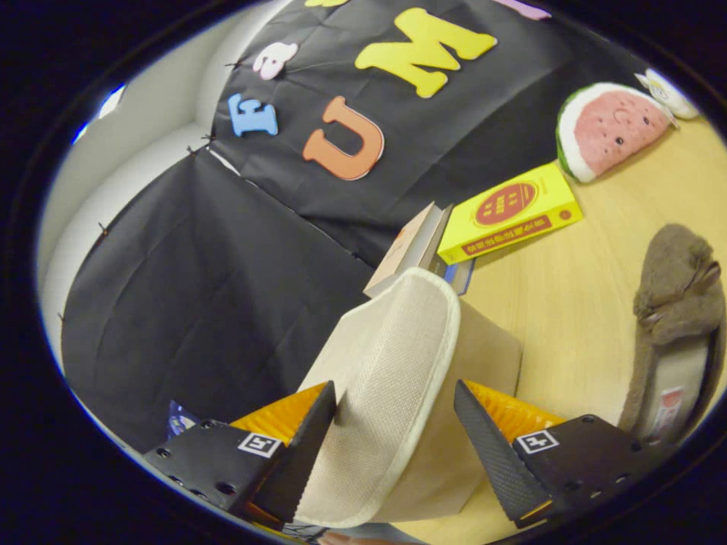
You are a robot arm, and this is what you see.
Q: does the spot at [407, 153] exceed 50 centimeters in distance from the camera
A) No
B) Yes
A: B) Yes
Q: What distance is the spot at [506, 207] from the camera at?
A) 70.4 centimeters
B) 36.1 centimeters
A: B) 36.1 centimeters
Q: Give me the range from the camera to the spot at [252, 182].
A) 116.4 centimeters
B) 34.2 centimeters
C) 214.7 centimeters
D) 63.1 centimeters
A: A) 116.4 centimeters
